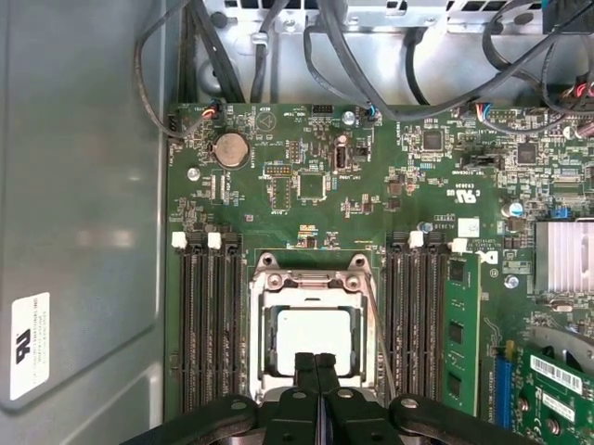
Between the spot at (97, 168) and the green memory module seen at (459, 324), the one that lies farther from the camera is the green memory module seen at (459, 324).
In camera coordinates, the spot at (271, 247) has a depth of 8.8 inches.
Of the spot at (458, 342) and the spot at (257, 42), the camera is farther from the spot at (257, 42).
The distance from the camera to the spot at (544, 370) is 7.2 inches.
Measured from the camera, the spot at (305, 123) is 8.9 inches away.
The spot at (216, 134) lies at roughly 8.9 inches from the camera.
